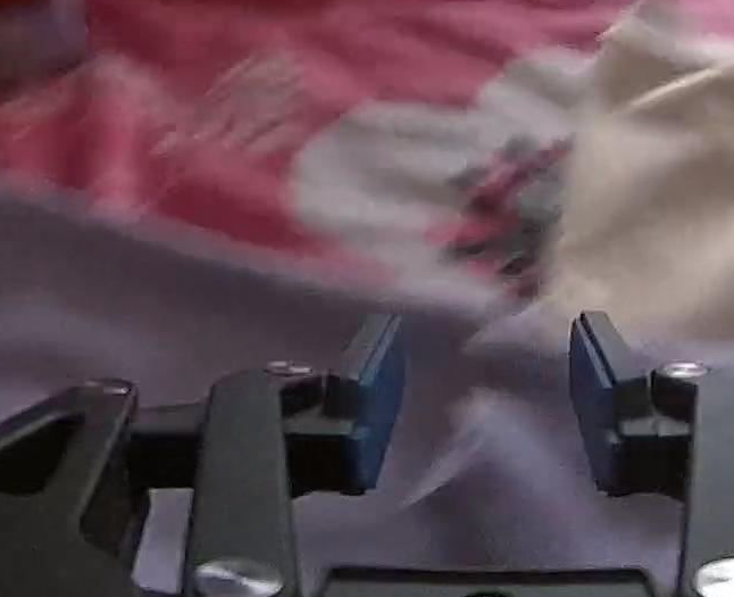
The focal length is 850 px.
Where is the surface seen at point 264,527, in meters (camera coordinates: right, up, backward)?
(-0.009, -0.021, -0.074)

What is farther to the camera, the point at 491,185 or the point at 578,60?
the point at 578,60

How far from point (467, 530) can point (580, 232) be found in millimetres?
107

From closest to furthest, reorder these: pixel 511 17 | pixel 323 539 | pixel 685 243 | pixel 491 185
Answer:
pixel 323 539
pixel 685 243
pixel 491 185
pixel 511 17

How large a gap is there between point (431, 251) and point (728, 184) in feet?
0.346

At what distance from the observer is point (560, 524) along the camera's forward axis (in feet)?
0.597

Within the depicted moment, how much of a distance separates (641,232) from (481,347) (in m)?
0.072

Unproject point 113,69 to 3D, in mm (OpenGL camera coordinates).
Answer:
(-113, 95, -351)

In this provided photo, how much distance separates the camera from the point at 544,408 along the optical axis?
0.205 m

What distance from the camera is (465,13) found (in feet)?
1.253

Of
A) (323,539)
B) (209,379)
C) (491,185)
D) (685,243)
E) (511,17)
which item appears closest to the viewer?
(323,539)

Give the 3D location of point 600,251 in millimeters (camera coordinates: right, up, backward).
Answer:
(69, 13, -244)

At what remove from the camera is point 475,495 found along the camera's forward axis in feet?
0.617

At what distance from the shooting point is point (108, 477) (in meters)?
0.085

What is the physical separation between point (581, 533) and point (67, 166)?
0.215m

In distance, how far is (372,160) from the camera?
11.58 inches

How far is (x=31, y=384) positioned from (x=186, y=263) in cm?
5.6

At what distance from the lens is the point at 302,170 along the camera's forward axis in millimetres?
290

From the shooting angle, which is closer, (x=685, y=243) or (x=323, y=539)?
(x=323, y=539)

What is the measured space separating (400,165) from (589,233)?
7.5 cm

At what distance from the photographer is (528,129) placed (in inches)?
12.20

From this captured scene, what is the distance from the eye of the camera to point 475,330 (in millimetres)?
219

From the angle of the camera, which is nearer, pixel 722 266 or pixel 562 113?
pixel 722 266
